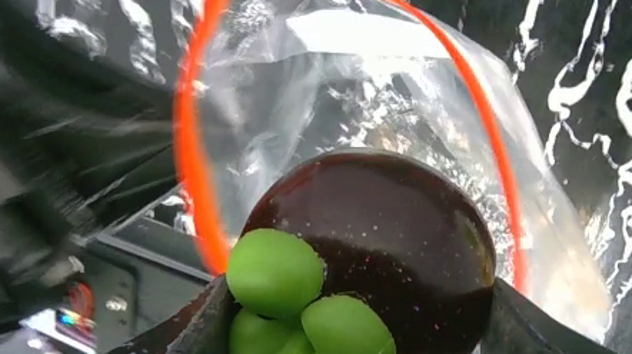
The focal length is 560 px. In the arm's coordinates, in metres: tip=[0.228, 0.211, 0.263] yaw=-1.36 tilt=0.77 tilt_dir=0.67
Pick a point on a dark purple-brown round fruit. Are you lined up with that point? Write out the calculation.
Dark purple-brown round fruit: at (388, 246)
Spot straight below the gripper: (365, 288)
Error right in the image ≈ 0.014 m
Error up in the image ≈ 0.017 m
Image right, in the arm's axes = (cos(yaw), sin(yaw)) = (cos(-1.36), sin(-1.36)) = (0.209, -0.978)
Image up, in the arm's axes = (-sin(yaw), cos(yaw)) = (0.978, 0.209)
Move = error right × image right + error up × image up = 0.014 × (0.209, -0.978) + 0.017 × (0.978, 0.209) = (0.020, -0.010) m
Goal = tip + move = (0.228, 0.211) + (0.020, -0.010) = (0.248, 0.201) m
Length of the move = √(0.020² + (-0.010)²) = 0.022 m
Lined up (within 0.02 m)? 0.022 ≥ 0.02, so no
